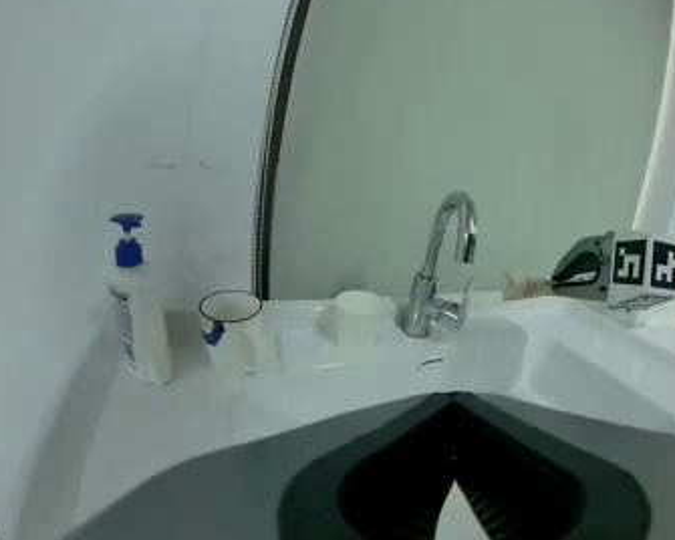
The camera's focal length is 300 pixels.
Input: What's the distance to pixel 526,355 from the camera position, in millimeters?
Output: 540 mm
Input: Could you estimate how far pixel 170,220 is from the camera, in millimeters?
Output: 420 mm
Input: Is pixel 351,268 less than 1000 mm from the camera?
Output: yes
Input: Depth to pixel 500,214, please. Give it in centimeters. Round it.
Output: 74 cm
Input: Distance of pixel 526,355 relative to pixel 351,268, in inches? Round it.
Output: 17 in
